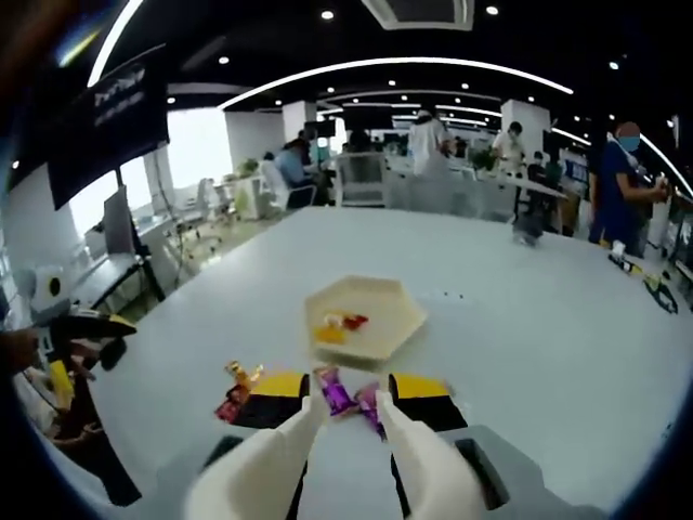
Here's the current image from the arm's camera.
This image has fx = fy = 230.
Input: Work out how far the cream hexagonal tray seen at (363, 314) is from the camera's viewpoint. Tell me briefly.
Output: About 0.41 meters from the camera.
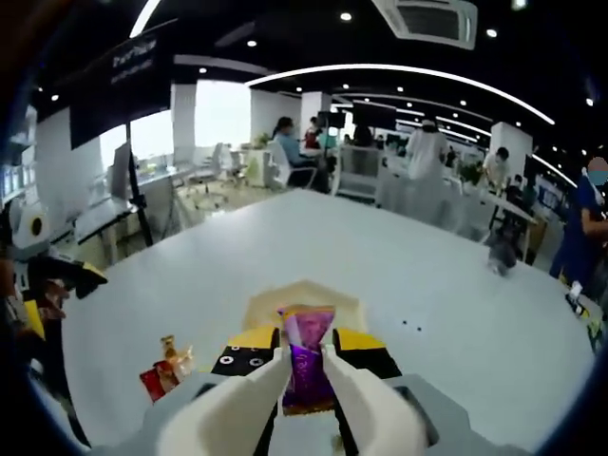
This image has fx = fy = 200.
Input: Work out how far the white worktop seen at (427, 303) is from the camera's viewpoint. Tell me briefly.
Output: About 0.37 meters from the camera.
